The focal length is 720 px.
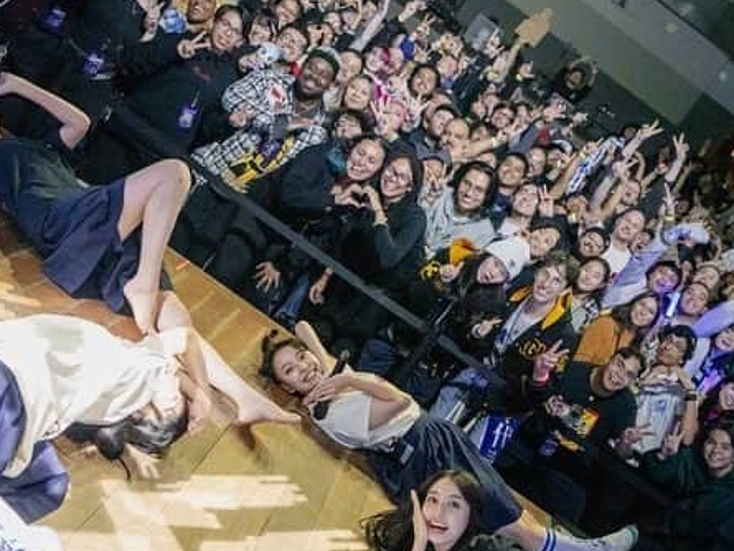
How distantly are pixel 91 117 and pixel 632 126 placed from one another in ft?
27.5

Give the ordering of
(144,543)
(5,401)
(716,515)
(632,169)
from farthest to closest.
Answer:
(632,169) → (716,515) → (144,543) → (5,401)

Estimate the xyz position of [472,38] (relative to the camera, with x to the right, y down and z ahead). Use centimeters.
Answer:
(173, -381, 1115)

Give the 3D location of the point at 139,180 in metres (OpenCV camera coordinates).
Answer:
(-1.05, -0.46, 3.52)

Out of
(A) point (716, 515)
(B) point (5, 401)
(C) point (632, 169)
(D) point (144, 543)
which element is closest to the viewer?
(B) point (5, 401)

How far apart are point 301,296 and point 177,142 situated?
120 cm

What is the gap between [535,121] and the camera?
300 inches

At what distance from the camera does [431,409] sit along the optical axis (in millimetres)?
4701

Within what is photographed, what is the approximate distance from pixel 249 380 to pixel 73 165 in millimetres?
1779

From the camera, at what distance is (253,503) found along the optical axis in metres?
3.30

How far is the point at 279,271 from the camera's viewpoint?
4624mm

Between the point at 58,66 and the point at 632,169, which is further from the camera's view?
the point at 632,169

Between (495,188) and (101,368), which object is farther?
(495,188)

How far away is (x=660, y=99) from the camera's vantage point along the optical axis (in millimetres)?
10852

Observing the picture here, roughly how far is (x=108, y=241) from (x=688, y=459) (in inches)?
142

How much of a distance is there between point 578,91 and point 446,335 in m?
6.88

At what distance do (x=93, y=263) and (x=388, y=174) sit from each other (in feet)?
5.63

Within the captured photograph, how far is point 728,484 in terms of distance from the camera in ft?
14.5

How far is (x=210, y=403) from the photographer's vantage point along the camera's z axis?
3.28m

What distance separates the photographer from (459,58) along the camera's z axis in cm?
820

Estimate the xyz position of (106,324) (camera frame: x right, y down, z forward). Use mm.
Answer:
(-1224, 213, 3659)

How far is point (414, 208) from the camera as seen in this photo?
4542 mm

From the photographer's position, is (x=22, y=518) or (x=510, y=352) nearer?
(x=22, y=518)
